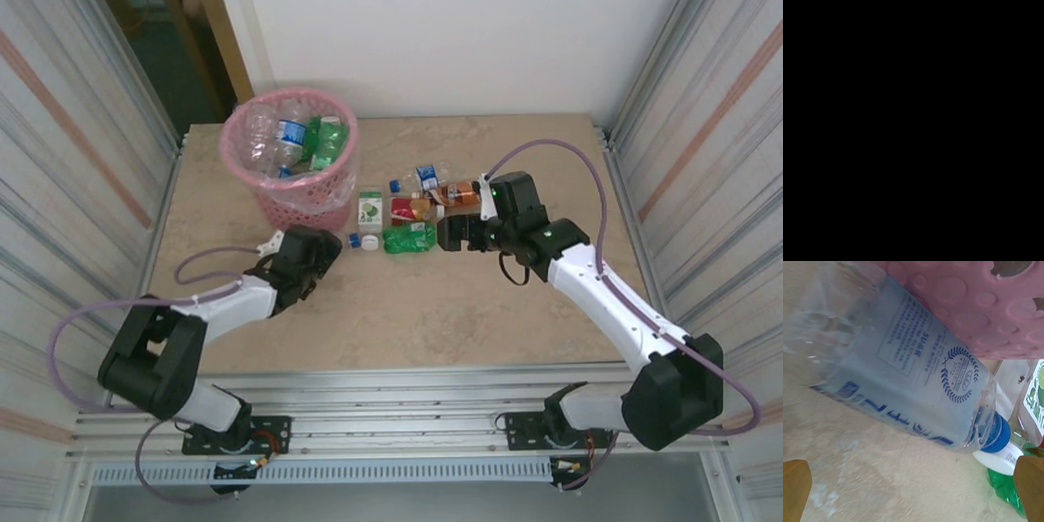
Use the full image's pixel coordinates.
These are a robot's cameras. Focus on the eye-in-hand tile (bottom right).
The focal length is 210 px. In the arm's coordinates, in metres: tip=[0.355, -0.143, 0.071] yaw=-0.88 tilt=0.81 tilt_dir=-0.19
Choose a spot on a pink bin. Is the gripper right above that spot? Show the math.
Pink bin: at (997, 304)
Going straight down, the gripper lands at: (858, 445)
Gap right in the image ~ 0.020 m
Gap up in the image ~ 0.068 m
Image right, in the arm's axes = (cos(yaw), sin(yaw)) = (cos(-0.88), sin(-0.88)) = (0.637, -0.771)
Image up, in the arm's axes = (-sin(yaw), cos(yaw)) = (0.771, 0.637)
Move = gap right * image right + gap up * image up = 0.020 * (0.637, -0.771) + 0.068 * (0.771, 0.637) = (0.065, 0.028) m
Target = tip + move = (0.355, -0.143) + (0.065, 0.028) = (0.420, -0.115) m
Distance to move = sqrt(0.065**2 + 0.028**2) = 0.071 m
Lined up (within 0.02 m)? 0.071 >= 0.02, so no
